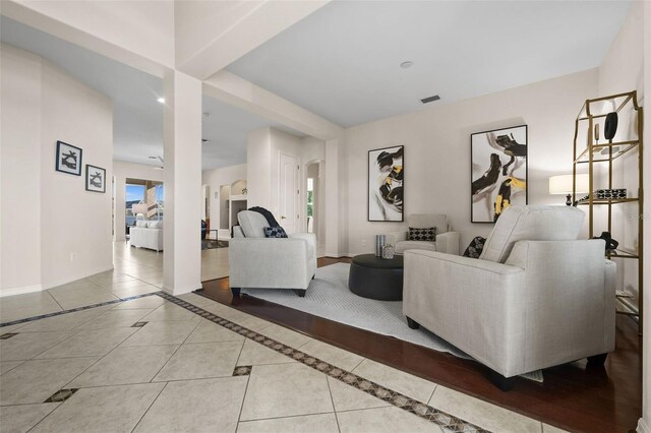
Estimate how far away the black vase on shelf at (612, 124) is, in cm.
243.9
